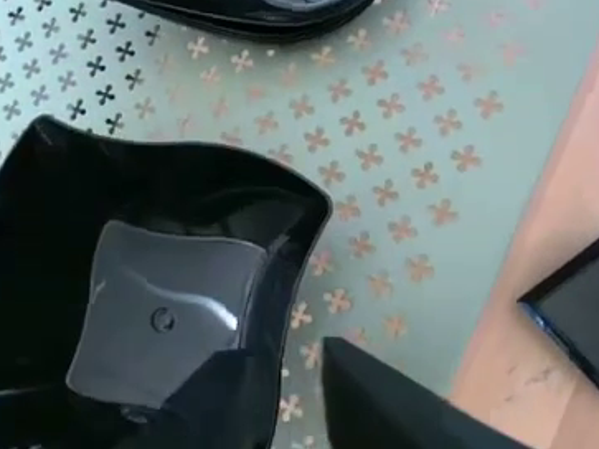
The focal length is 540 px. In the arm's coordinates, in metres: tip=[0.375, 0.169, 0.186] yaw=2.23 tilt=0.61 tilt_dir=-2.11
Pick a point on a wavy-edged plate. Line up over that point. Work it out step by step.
Wavy-edged plate: at (129, 317)
Going straight down, the gripper lands at: (302, 361)
Error right in the picture ≈ -0.050 m
Error up in the picture ≈ 0.014 m
Picture right, in the arm's axes = (cos(yaw), sin(yaw)) = (cos(2.23), sin(2.23)) = (-0.612, 0.790)
Picture up, in the arm's axes = (-sin(yaw), cos(yaw)) = (-0.790, -0.612)
Move = error right × picture right + error up × picture up = -0.050 × (-0.612, 0.790) + 0.014 × (-0.790, -0.612) = (0.020, -0.048) m
Target = tip + move = (0.375, 0.169) + (0.020, -0.048) = (0.395, 0.121) m
Length of the move = √(0.020² + (-0.048)²) = 0.052 m
Lined up already (within 0.02 m)? 0.052 ≥ 0.02, so no
